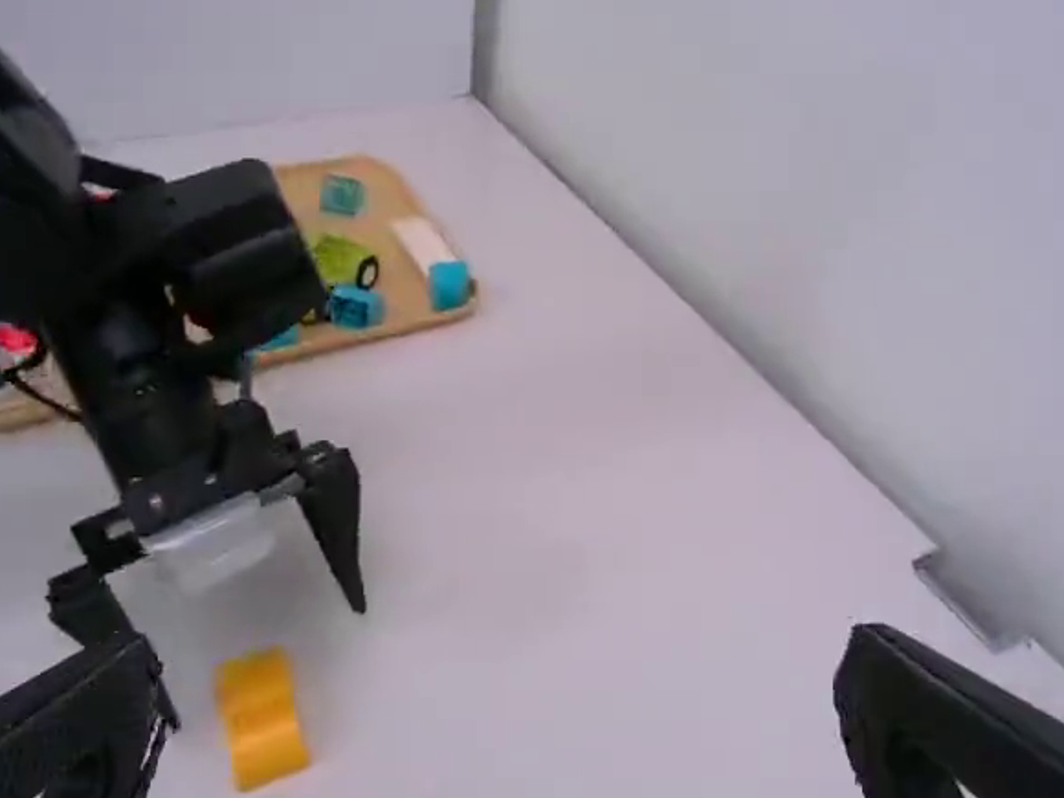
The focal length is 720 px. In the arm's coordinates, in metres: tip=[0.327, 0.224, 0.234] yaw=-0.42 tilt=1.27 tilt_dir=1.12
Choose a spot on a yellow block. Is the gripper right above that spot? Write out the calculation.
Yellow block: pixel (257, 698)
Going straight down, the gripper lands: below the picture
Error right in the picture ~ -0.093 m
Error up in the picture ~ 0.104 m
Picture right, in the arm's axes = (cos(yaw), sin(yaw)) = (cos(-0.42), sin(-0.42)) = (0.913, -0.408)
Picture up, in the arm's axes = (-sin(yaw), cos(yaw)) = (0.408, 0.913)
Move = error right * picture right + error up * picture up = -0.093 * (0.913, -0.408) + 0.104 * (0.408, 0.913) = (-0.042, 0.133) m
Goal = tip + move = (0.327, 0.224) + (-0.042, 0.133) = (0.285, 0.357) m
Distance to move = sqrt((-0.042)**2 + 0.133**2) = 0.139 m
Lined up (within 0.02 m)? 0.139 >= 0.02, so no
